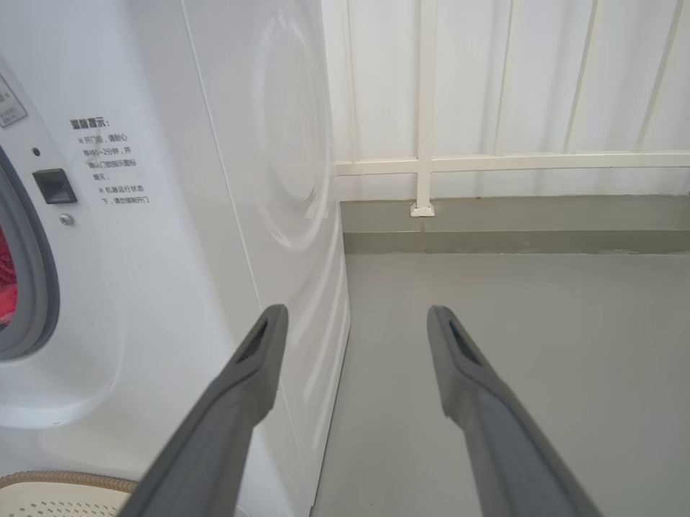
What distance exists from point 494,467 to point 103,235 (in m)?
0.24

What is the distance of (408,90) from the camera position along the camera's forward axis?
1.13 m

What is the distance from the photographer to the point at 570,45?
1.02 metres

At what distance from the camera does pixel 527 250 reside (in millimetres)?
1035

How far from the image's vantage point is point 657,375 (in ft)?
2.01

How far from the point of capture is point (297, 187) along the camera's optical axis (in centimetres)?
40.4

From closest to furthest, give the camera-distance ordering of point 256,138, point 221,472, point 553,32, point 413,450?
1. point 221,472
2. point 256,138
3. point 413,450
4. point 553,32

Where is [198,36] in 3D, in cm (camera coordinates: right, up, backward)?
(-8.4, 12.7, -20.8)

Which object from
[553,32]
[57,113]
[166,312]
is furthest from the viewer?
[553,32]

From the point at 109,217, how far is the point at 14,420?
336mm

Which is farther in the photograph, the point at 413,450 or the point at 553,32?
the point at 553,32

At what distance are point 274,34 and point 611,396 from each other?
0.73 meters

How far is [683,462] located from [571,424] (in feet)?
0.49

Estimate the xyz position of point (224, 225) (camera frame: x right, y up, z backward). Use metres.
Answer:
(-0.081, 0.022, -0.237)

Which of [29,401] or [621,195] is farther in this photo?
[621,195]

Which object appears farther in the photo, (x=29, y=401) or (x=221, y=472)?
(x=29, y=401)

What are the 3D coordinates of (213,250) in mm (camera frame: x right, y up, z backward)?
(-84, 5, -223)

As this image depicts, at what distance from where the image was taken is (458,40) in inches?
42.17

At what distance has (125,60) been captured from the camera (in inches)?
6.49

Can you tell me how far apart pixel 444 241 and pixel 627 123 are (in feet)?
2.13

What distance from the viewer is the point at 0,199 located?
0.756 feet

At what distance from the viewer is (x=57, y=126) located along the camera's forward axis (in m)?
0.18

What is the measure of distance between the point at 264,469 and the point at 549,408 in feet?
1.63
